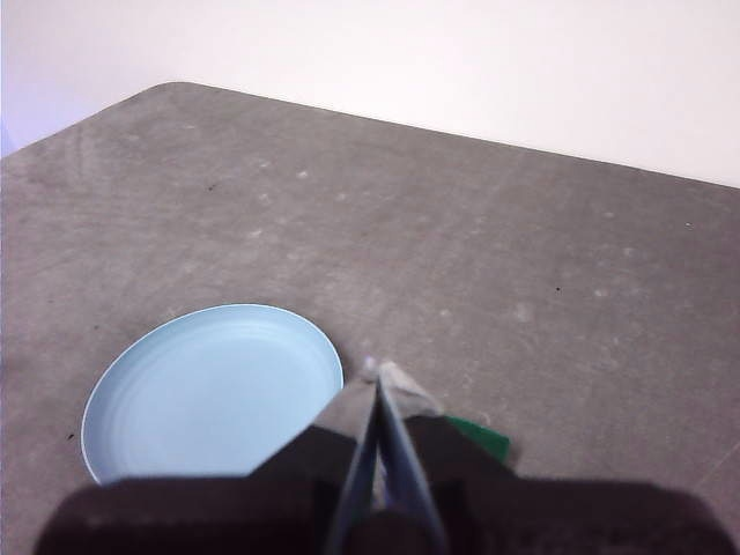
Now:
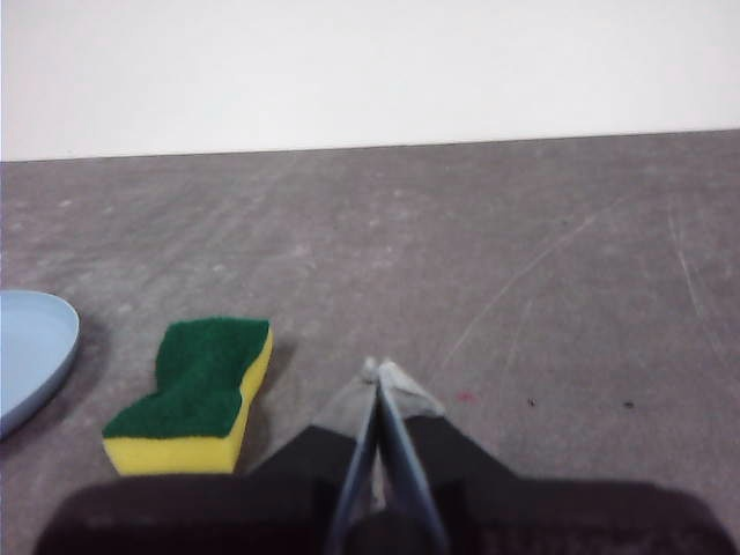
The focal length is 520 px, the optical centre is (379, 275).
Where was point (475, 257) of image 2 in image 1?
[710, 385]
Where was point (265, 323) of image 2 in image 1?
[506, 440]
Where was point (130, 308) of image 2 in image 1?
[370, 344]
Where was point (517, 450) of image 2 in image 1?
out of view
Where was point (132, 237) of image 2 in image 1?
[365, 243]
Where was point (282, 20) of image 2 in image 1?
[548, 15]
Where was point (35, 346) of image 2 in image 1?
[301, 372]
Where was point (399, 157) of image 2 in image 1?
[632, 190]
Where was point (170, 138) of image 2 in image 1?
[395, 106]
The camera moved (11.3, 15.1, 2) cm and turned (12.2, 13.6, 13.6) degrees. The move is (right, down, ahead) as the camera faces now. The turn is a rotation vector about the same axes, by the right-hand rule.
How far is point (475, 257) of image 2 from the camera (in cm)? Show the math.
In image 1: (710, 385)
Lens distortion: small
With the camera's turn undone = (710, 385) rotated by (-12.2, -13.6, -13.6) degrees = (596, 422)
Shift in y = 422 − 257 = 165 px
Pixels from centre = 422 − 275 = 147 px
Depth = (focal length × move down − pixels from centre × move ahead) ÷ shift = (520 × 15.1 − 147 × 2) ÷ 165 = (7852 − 294) ÷ 165 = 7558 ÷ 165 = 45.8 cm
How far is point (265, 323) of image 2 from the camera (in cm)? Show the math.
In image 1: (506, 440)
Lens distortion: small
With the camera's turn undone = (506, 440) rotated by (-12.2, -13.6, -13.6) degrees = (437, 540)
Shift in y = 540 − 323 = 217 px
Pixels from centre = 540 − 275 = 265 px
Depth = (focal length × move down − pixels from centre × move ahead) ÷ shift = (520 × 15.1 − 265 × 2) ÷ 217 = (7852 − 530) ÷ 217 = 7322 ÷ 217 = 33.7 cm
